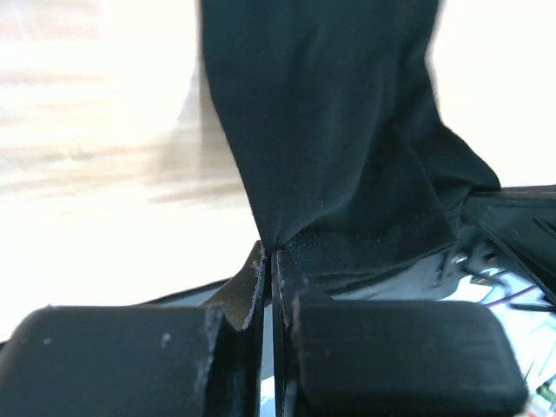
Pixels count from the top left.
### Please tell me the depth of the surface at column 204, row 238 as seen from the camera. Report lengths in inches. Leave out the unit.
8.0

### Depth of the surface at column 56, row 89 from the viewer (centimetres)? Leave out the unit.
14.0

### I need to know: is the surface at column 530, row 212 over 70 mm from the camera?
Yes

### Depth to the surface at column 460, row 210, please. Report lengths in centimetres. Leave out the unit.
19.3

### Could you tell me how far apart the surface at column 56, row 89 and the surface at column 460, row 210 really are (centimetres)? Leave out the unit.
20.9

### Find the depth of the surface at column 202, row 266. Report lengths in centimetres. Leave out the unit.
21.1

